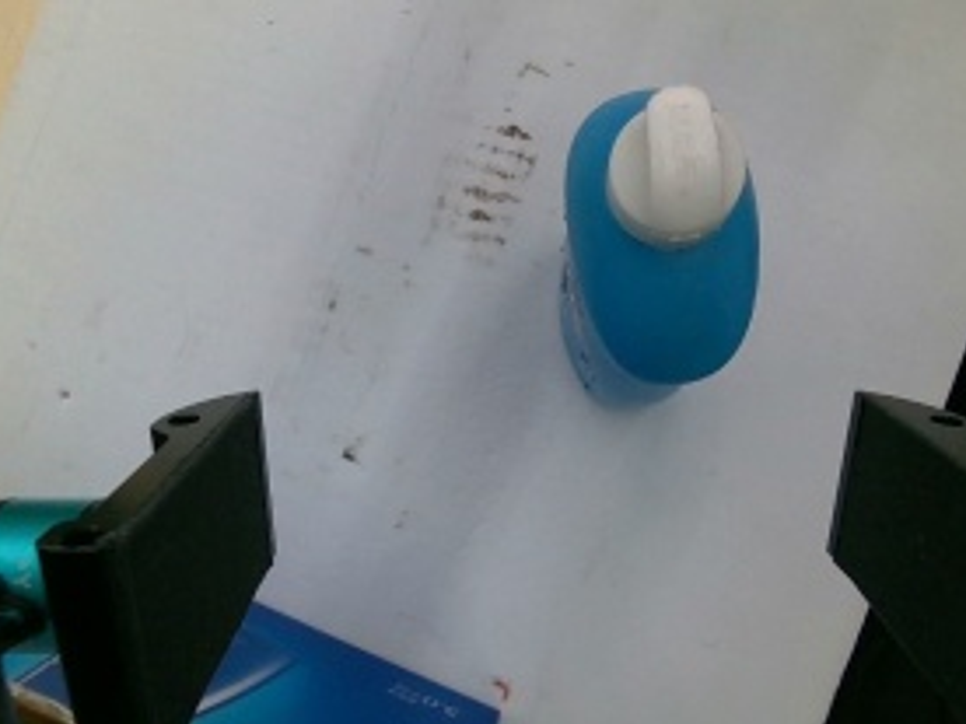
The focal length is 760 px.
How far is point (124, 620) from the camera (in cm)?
6.9
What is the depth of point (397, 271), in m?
0.380
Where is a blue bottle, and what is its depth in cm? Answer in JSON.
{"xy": [659, 187], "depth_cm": 17.8}
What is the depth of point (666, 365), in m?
0.219
